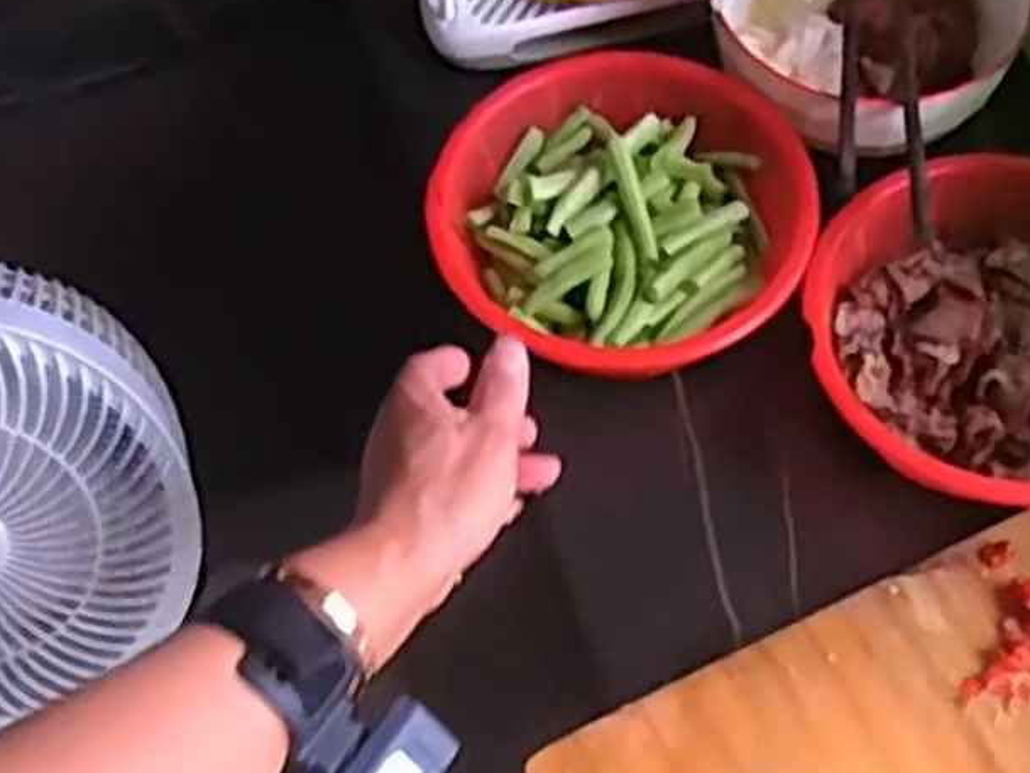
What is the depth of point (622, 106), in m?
0.597
